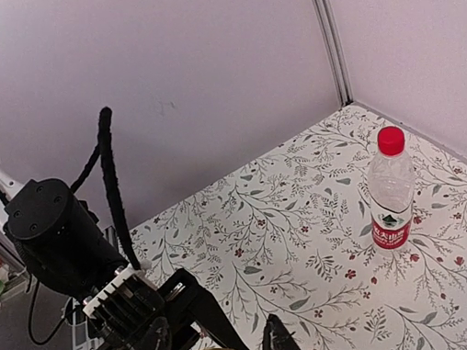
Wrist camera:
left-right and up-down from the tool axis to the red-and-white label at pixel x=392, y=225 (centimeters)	right by 23.4, then down by 13.2
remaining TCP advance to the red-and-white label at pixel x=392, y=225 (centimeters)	23.1
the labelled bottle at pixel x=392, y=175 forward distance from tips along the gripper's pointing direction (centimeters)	22.6
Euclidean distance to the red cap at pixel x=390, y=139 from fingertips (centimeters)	29.5
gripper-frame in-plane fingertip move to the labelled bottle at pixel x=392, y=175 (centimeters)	right by 20.7, then down by 5.7
